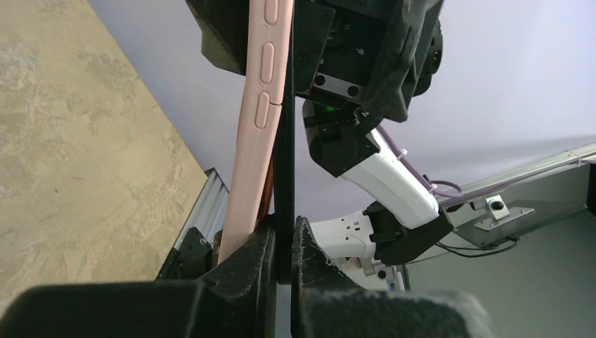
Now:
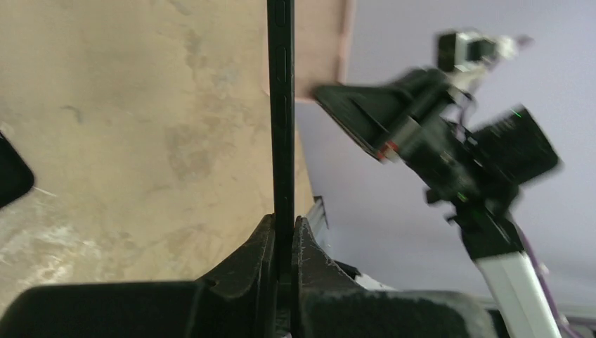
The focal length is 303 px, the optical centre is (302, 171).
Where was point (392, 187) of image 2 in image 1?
hidden
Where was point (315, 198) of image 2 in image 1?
[207, 172]
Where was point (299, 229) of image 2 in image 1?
on the gripper
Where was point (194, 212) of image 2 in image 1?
[20, 232]
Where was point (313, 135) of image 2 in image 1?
[180, 107]
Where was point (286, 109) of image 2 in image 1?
moved
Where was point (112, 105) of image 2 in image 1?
out of view
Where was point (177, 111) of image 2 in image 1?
out of view
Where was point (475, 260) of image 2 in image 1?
[339, 177]
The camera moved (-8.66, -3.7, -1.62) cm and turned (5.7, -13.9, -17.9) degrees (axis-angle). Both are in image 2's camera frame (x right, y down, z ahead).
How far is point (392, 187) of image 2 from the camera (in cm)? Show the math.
In image 1: hidden, so can't triangulate
Estimated depth ≈ 73.0 cm
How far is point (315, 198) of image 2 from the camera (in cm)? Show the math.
In image 1: (207, 172)
Lens distortion: small
With the camera's turn undone = (207, 172) rotated by (-5.7, 13.9, 17.9) degrees = (282, 184)
Shift in x = 282 − 315 = -33 px
Pixels from centre = 282 − 302 = -20 px
Depth = (focal length × move right − pixels from centre × move ahead) ÷ shift = (303 × (-8.66) − (-20) × (-1.62)) ÷ (-33) = (-2623.98 − 32.4) ÷ (-33) = -2656.38 ÷ (-33) = 80.5 cm
